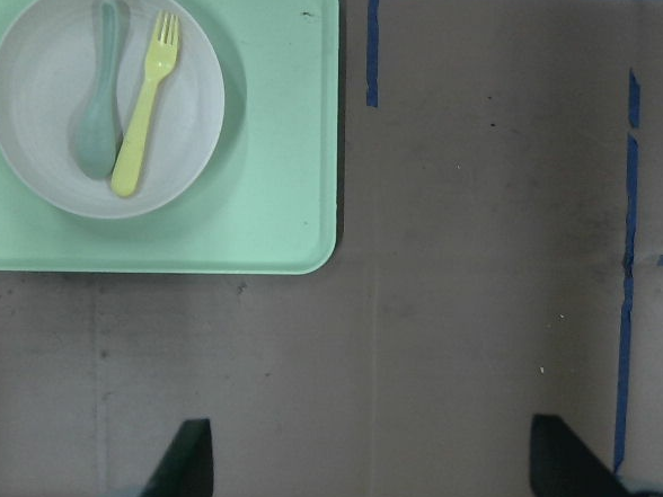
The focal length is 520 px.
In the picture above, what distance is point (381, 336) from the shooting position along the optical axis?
1.553ft

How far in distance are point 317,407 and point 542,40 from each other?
0.383 meters

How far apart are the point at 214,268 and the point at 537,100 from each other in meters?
0.322

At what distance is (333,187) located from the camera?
46.3cm

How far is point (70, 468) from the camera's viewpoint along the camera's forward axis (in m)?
0.475

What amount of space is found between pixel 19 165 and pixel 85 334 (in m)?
0.156

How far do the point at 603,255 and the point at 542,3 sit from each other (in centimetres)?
22.9

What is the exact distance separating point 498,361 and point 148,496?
415mm

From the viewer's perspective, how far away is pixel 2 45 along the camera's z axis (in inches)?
16.70

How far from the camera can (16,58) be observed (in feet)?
1.431

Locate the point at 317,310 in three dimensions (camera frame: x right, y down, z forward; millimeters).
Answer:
(-13, 56, 471)

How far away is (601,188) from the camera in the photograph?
0.468 meters

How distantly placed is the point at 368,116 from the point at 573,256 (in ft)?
0.730

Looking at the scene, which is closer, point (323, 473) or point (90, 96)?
point (90, 96)

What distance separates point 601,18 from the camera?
1.506ft

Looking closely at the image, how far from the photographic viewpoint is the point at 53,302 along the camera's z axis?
0.466m

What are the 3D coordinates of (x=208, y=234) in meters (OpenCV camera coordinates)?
(-0.109, -0.012, 0.464)

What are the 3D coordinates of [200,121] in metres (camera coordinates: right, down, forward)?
(-0.114, -0.111, 0.455)

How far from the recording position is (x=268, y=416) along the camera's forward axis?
1.561 feet
